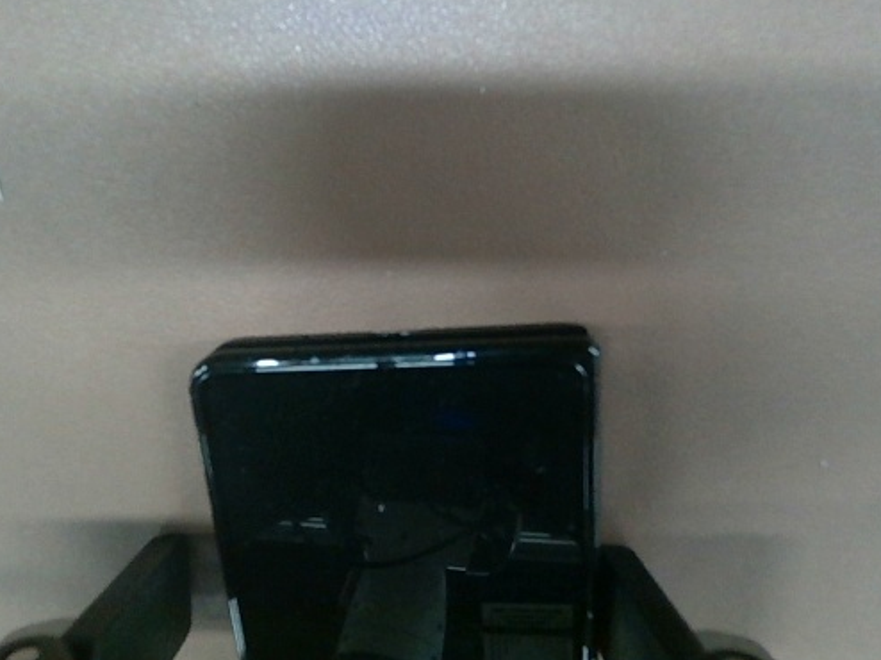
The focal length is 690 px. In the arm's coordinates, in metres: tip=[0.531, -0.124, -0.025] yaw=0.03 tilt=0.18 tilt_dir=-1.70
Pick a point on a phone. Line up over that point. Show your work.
Phone: pixel (402, 478)
Spot straight below the gripper: (403, 559)
Error right in the picture: about 0.003 m
Error up in the picture: about 0.038 m
Picture right, in the arm's axes = (cos(yaw), sin(yaw)) = (cos(0.03), sin(0.03)) = (1.000, 0.030)
Picture up, in the arm's axes = (-sin(yaw), cos(yaw)) = (-0.030, 1.000)
Move = error right * picture right + error up * picture up = 0.003 * (1.000, 0.030) + 0.038 * (-0.030, 1.000) = (0.002, 0.038) m
New position = tip + move = (0.531, -0.124) + (0.002, 0.038) = (0.533, -0.086) m
Length of the move = sqrt(0.002^2 + 0.038^2) = 0.038 m
Lined up to begin with (within 0.02 m)? 0.038 >= 0.02, so no
